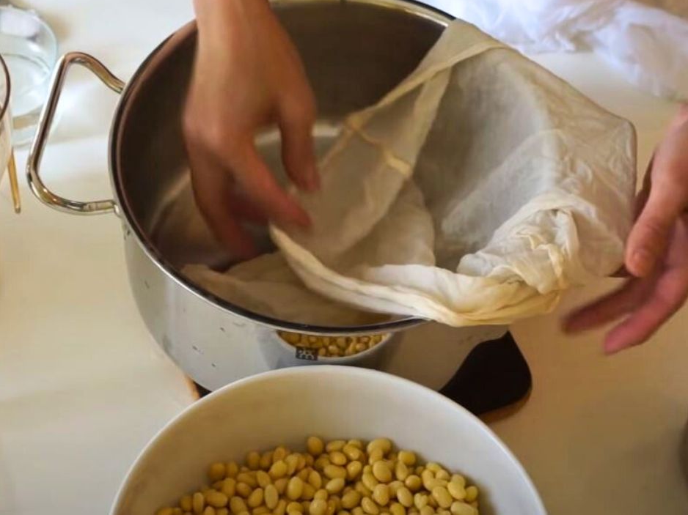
Tell me the distance from the camera to the spot at pixel 594,46. Give it in cm.

106.2

By what amount is the spot at pixel 499,1 deeper than the spot at pixel 604,156 in cm?

18.6

How far back from the lens is the white cloth bag seen at 458,199 in cm?

96.9

Could you work out the distance between the white cloth bag seen at 458,199 and the spot at pixel 523,166 in cm?

7.9

What's the straight distance from the spot at pixel 594,46 over to the spot at pixel 499,1 in cm?

7.5

